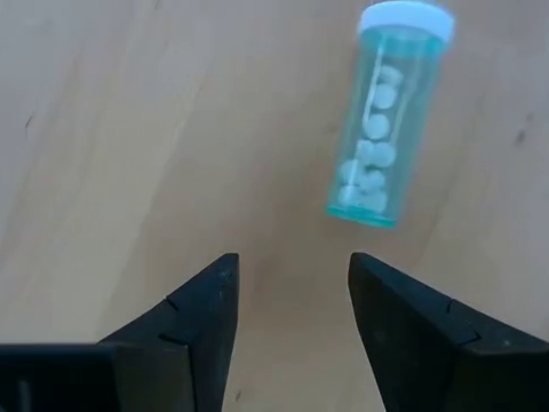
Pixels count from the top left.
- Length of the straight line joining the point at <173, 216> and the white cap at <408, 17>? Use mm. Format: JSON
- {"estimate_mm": 98}
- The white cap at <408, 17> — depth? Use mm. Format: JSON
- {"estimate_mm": 107}
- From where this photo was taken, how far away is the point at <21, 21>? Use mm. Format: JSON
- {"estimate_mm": 132}
